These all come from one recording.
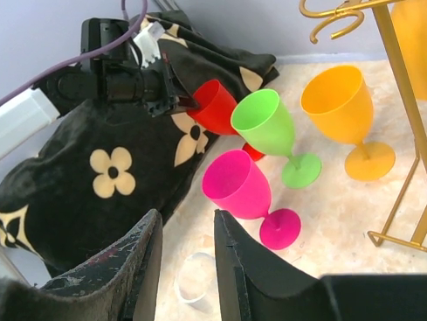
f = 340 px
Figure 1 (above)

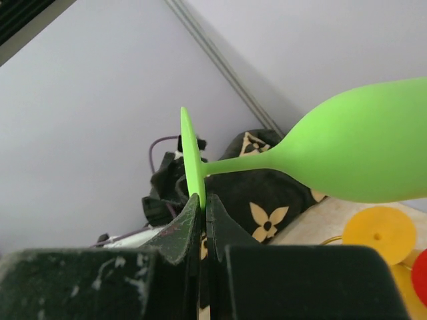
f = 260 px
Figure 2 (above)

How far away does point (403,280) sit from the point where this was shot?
30 centimeters.
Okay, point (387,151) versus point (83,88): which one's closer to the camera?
Point (387,151).
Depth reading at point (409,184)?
12 centimeters.
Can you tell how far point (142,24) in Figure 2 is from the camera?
81 centimeters.
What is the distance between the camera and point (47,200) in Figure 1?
67 centimeters.
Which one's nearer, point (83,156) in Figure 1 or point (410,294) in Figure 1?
Point (410,294) in Figure 1.
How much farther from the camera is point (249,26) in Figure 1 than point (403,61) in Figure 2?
44 centimeters.
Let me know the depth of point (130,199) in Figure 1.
69 centimeters.
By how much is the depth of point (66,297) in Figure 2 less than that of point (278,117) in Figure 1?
47 centimeters.
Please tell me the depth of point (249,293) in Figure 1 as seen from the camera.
7 centimeters.
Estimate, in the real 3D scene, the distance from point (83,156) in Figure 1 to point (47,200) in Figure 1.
11 centimeters.
